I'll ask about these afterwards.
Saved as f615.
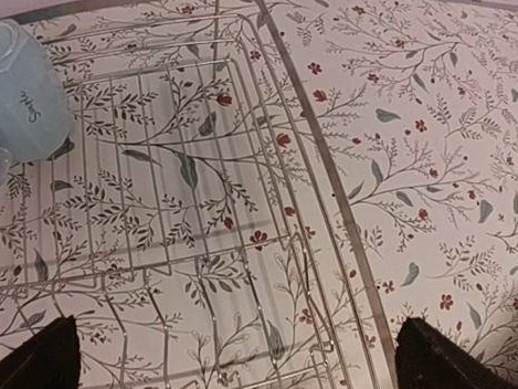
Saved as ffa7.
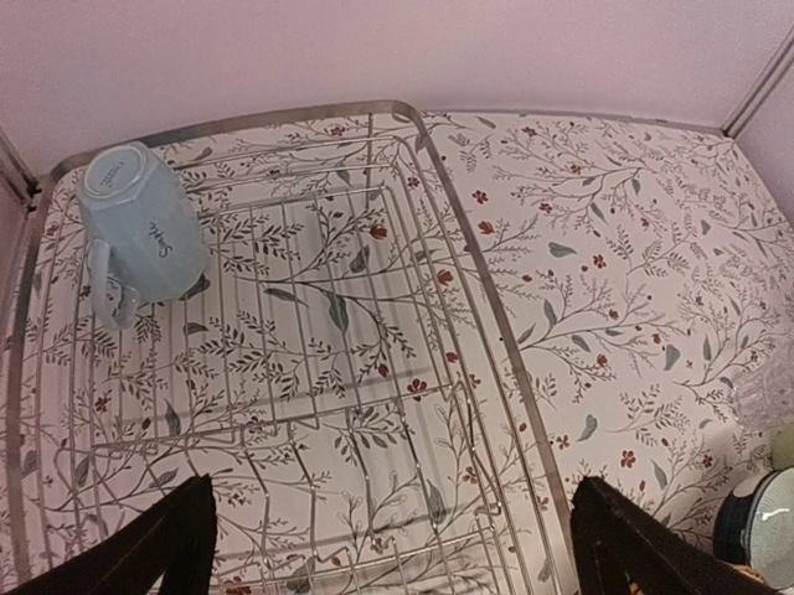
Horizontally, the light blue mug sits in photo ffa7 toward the left.
